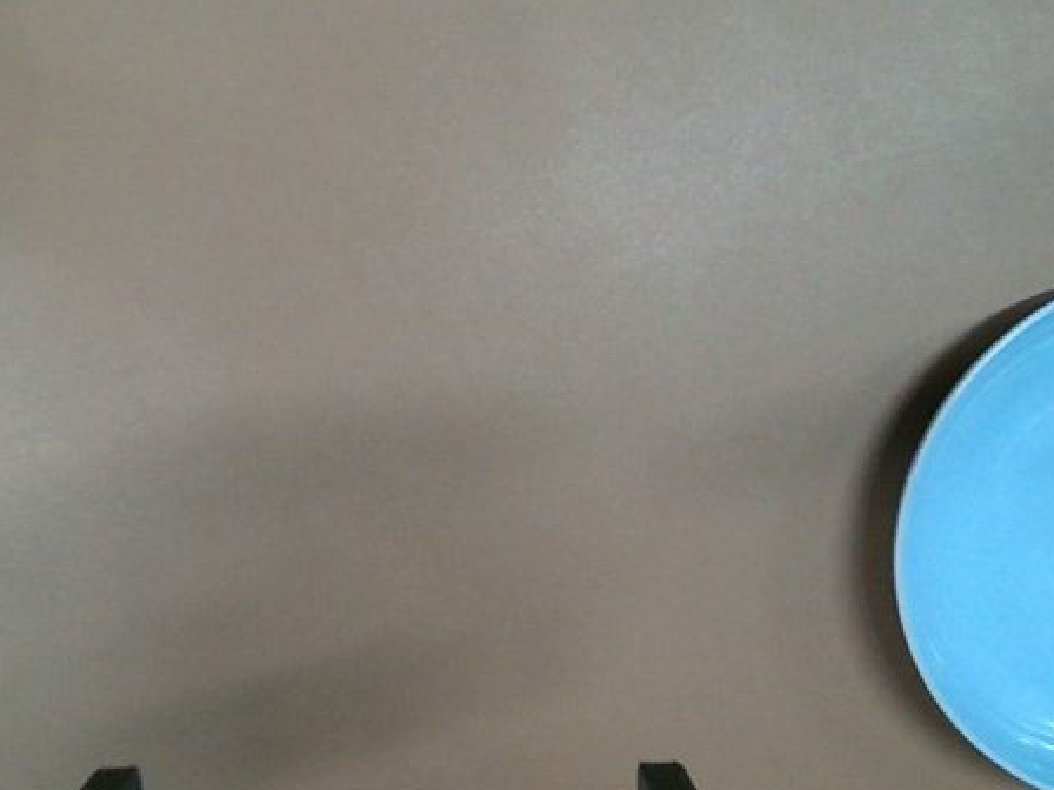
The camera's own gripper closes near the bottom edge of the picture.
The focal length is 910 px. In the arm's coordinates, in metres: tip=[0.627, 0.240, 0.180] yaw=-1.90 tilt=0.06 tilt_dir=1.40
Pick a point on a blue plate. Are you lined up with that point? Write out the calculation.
Blue plate: pixel (1050, 501)
Going straight down, the gripper lands at: (449, 549)
Offset right in the image ~ 0.220 m
Offset up in the image ~ 0.017 m
Image right, in the arm's axes = (cos(yaw), sin(yaw)) = (cos(-1.90), sin(-1.90)) = (-0.323, -0.946)
Image up, in the arm's axes = (-sin(yaw), cos(yaw)) = (0.946, -0.323)
Move = offset right * image right + offset up * image up = 0.220 * (-0.323, -0.946) + 0.017 * (0.946, -0.323) = (-0.055, -0.214) m
New position = tip + move = (0.627, 0.240) + (-0.055, -0.214) = (0.572, 0.026) m
Length of the move = sqrt((-0.055)**2 + (-0.214)**2) = 0.221 m
Lined up (within 0.02 m)? 0.221 >= 0.02, so no
